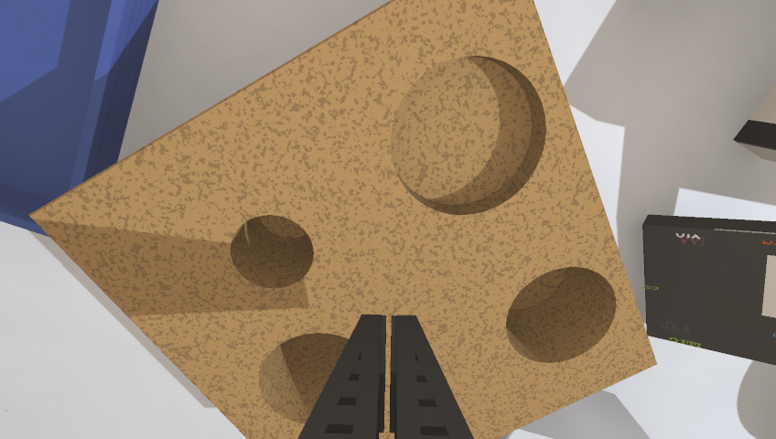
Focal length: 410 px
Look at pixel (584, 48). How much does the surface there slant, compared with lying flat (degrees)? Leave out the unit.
0
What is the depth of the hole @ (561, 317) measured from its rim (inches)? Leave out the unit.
1.2
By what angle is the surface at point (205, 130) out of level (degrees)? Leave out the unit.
0
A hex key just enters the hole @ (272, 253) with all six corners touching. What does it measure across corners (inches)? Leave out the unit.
0.8
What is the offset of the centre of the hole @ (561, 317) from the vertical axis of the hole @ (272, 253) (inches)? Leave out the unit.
3.4
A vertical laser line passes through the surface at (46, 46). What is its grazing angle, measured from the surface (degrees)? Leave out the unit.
90
